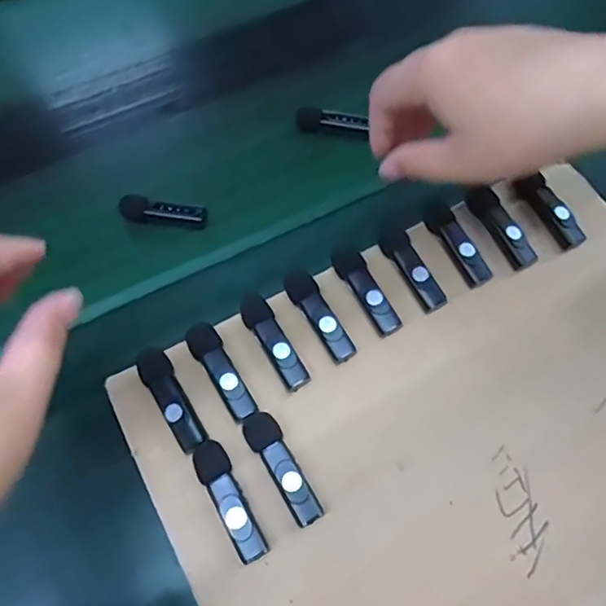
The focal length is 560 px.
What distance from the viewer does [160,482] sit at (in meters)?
0.309

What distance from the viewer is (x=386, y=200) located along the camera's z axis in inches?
15.84

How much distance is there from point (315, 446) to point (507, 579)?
12.0 centimetres

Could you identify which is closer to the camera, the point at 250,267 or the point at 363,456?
the point at 363,456

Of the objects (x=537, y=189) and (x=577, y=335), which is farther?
(x=537, y=189)

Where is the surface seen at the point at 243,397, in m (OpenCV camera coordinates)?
(-0.034, 0.054, 0.324)

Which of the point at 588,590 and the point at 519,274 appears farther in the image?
the point at 519,274

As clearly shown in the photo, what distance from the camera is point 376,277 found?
0.359 m

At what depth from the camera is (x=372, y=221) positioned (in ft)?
1.289

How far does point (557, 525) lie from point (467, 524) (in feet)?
0.159

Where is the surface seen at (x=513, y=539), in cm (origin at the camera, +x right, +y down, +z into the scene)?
(11.2, 12.6, 29.9)

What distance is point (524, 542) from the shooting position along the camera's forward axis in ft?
0.978

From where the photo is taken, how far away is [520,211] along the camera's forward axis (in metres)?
0.392

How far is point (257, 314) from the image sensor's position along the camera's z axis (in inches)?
13.62

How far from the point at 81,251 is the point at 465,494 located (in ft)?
1.143

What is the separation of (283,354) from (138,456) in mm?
100

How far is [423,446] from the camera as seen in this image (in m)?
0.320

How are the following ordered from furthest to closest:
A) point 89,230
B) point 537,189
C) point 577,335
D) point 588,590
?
point 89,230, point 537,189, point 577,335, point 588,590

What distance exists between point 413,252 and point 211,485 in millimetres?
187

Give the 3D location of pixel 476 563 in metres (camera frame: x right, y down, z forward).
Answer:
(0.091, 0.137, 0.297)

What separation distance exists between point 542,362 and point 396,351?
90 millimetres

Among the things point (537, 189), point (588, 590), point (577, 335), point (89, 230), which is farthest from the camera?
point (89, 230)

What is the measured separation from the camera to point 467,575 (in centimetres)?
29.5
